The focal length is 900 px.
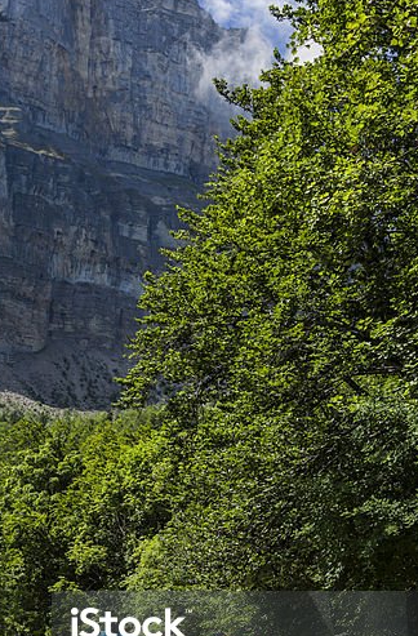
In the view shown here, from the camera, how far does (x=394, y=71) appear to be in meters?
14.1

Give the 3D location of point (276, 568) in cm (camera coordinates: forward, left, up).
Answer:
(2006, -155, -566)

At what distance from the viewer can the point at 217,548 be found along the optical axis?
18.5 m

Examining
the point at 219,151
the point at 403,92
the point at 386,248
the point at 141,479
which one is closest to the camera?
the point at 403,92

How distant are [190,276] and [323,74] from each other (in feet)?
24.5

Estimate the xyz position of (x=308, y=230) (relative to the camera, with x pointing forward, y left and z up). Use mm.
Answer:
(15430, -1638, 1414)

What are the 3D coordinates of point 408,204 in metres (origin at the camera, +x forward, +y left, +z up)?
(12.61, -2.65, 1.48)

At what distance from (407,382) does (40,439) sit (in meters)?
51.1

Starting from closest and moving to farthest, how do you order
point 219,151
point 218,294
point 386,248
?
point 386,248 < point 218,294 < point 219,151

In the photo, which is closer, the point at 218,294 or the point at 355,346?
the point at 355,346

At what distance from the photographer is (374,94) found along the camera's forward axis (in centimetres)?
1299

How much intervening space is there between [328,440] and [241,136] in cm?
1317

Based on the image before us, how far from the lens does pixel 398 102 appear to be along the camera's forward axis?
1278 cm

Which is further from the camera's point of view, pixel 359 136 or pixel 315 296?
pixel 315 296

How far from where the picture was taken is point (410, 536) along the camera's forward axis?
13.9 meters

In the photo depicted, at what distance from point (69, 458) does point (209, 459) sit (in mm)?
39015

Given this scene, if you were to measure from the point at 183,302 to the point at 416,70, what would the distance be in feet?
35.8

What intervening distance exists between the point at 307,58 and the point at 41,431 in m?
48.7

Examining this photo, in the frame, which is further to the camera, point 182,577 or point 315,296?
point 182,577

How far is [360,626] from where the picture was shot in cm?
1717

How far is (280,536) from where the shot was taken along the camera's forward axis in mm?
16525

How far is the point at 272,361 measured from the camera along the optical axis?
1636 centimetres

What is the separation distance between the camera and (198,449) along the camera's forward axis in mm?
19616
